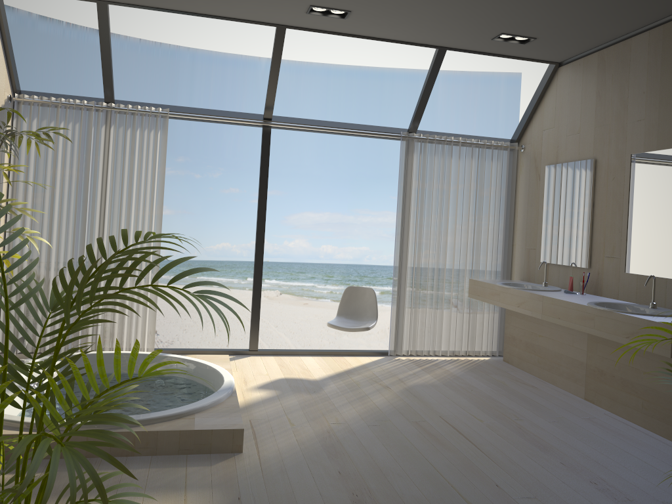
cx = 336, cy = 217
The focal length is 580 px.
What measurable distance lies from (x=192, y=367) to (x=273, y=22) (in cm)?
269

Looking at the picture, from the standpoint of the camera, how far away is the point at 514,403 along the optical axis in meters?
4.17

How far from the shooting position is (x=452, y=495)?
266 centimetres

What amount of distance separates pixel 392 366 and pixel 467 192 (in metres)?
1.78

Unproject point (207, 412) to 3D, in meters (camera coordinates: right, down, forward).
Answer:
(-0.72, 1.08, 3.23)

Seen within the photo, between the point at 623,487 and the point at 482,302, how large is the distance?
276 centimetres

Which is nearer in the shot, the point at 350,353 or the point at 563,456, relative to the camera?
the point at 563,456

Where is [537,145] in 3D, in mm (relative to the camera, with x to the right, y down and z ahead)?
(1885, -671, 5428)

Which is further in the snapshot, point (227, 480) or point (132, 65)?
point (132, 65)

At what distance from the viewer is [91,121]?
15.6ft

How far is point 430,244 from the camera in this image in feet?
18.0

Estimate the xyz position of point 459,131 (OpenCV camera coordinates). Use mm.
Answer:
(3310, -2302, 15629)

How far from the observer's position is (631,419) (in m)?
3.89

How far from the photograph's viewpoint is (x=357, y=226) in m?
15.7

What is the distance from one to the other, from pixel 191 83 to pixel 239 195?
10.3 ft

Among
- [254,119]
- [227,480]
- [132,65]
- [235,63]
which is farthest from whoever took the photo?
[235,63]

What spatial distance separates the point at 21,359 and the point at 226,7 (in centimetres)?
282

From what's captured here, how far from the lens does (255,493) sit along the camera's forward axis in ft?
8.42

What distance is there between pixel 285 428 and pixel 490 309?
288cm

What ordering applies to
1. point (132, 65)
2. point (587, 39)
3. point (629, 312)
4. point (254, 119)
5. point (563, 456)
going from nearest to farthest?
1. point (563, 456)
2. point (629, 312)
3. point (587, 39)
4. point (254, 119)
5. point (132, 65)

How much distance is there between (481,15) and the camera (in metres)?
4.13

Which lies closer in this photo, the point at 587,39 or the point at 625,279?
the point at 625,279

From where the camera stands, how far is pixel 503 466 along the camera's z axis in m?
3.03
